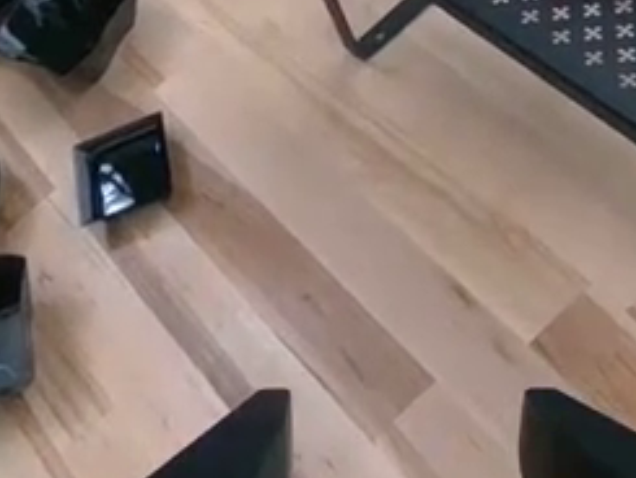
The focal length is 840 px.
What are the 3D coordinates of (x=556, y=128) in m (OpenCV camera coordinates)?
(0.129, -0.059, 0.456)

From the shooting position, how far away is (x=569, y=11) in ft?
1.050

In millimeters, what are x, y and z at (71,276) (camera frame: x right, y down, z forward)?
(-149, 23, 513)

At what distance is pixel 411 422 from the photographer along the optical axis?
40.8cm

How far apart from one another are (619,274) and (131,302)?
10.61 inches

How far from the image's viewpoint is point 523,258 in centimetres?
42.7

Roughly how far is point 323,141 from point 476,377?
172mm

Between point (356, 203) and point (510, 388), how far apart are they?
136 mm

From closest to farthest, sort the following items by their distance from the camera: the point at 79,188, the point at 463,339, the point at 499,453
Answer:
the point at 499,453 → the point at 463,339 → the point at 79,188

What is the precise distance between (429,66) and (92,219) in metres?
0.223

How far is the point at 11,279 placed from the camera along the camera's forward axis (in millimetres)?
491

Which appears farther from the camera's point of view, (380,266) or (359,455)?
(380,266)

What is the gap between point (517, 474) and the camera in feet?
1.249

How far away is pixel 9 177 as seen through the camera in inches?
22.32

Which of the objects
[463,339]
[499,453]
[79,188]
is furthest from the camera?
[79,188]

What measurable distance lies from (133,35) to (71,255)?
0.168 metres

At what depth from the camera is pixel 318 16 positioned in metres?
0.545

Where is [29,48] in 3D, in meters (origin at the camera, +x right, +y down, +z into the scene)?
(-0.195, -0.129, 0.581)

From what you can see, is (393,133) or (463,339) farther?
(393,133)

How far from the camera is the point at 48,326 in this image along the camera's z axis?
0.503 m

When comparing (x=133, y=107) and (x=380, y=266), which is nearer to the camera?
(x=380, y=266)

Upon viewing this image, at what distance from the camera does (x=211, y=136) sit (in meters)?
0.528

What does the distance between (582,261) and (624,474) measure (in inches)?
14.01
